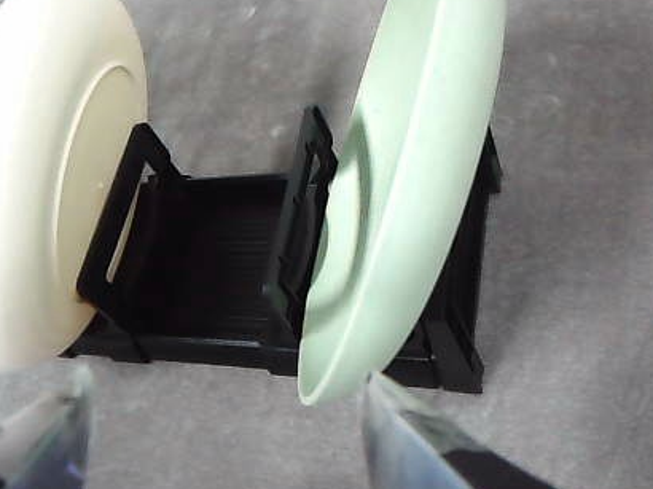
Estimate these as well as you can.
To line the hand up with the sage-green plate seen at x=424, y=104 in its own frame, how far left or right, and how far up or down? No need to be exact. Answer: right: 52 mm / up: 41 mm
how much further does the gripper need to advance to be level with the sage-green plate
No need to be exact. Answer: roughly 75 mm
